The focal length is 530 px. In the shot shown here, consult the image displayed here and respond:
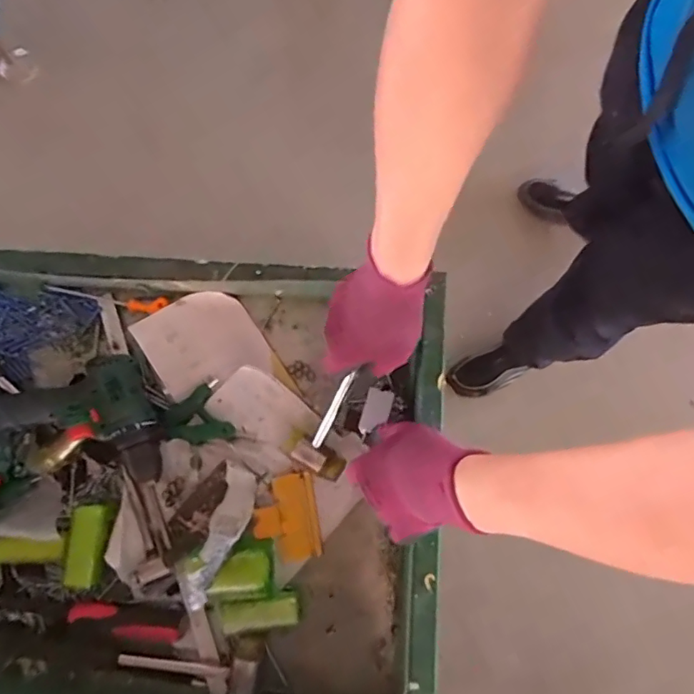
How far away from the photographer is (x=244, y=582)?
22.43 inches

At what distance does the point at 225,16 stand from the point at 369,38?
1.038 ft

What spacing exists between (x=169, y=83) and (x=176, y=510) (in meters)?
0.92

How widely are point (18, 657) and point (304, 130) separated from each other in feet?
3.76

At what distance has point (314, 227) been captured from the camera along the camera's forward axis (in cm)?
142.9

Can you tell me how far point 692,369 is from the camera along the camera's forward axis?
1.21m

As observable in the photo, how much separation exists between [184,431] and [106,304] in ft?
0.63

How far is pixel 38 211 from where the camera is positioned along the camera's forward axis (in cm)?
118.0

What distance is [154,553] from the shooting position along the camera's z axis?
61.5cm

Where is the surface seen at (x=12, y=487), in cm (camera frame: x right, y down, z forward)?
(-38.7, 16.3, 62.8)

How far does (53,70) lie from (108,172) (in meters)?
0.64

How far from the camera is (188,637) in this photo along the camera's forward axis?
60.2cm

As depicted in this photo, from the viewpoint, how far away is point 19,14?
1446 mm

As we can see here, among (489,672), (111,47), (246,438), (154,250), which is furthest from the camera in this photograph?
(111,47)

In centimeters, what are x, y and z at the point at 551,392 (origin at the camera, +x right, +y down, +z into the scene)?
(52.5, 11.7, 133.3)

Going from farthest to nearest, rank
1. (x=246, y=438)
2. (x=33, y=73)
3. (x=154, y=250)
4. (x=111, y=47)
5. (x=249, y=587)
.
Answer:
(x=111, y=47) → (x=33, y=73) → (x=154, y=250) → (x=246, y=438) → (x=249, y=587)

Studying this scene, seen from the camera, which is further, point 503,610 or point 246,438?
point 503,610

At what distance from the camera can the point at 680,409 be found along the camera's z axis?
121.0cm

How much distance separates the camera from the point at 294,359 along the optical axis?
2.207 ft

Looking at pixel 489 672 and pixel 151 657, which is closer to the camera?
pixel 151 657

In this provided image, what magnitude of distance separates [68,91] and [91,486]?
1389mm

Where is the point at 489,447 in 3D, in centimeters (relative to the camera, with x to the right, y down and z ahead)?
(36.9, 25.8, 134.5)

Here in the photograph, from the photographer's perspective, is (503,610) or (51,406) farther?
(503,610)
